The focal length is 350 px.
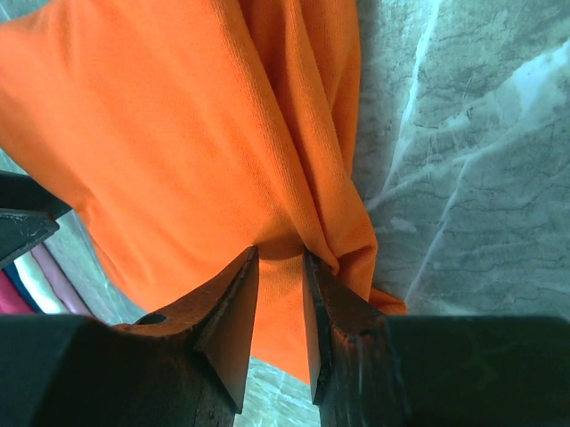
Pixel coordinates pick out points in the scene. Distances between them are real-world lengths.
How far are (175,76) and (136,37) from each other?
0.019 metres

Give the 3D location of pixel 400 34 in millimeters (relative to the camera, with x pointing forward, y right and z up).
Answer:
(90, 28, 46)

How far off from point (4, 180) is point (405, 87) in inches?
11.67

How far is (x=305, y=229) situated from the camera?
0.122 metres

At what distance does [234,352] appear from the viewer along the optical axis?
97 millimetres

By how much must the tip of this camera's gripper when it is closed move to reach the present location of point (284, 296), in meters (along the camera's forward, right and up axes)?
(0.012, 0.002, -0.021)

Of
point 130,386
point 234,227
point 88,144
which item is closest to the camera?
point 130,386

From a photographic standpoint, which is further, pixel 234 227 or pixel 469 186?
pixel 234 227

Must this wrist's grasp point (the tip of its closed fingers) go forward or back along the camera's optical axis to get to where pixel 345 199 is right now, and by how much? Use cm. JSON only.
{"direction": "back", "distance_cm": 3.5}

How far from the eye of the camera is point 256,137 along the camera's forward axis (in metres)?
0.111

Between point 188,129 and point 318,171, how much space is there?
5.5 cm

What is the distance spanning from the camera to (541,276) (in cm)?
10.3

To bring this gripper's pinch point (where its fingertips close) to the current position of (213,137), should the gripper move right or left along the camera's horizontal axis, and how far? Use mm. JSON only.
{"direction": "left", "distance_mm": 23}

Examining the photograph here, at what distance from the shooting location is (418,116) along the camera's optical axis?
0.099 metres

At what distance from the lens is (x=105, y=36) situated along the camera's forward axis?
0.419 feet

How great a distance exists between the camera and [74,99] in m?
0.156

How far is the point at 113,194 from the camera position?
0.185m

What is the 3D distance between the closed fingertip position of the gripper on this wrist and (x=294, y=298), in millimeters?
24

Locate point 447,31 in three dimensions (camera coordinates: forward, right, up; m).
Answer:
(0.084, 0.038, 0.044)

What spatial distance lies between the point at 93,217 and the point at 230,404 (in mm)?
176

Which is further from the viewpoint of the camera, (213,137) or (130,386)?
(213,137)

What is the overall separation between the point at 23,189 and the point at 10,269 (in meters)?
0.298

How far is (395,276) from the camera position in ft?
0.447

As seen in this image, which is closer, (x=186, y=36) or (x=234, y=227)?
(x=186, y=36)

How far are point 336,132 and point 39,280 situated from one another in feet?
1.799

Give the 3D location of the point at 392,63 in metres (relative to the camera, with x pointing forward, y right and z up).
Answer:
(0.095, 0.028, 0.041)

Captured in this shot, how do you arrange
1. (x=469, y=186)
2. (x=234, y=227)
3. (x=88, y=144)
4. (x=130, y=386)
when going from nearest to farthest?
(x=130, y=386) → (x=469, y=186) → (x=234, y=227) → (x=88, y=144)
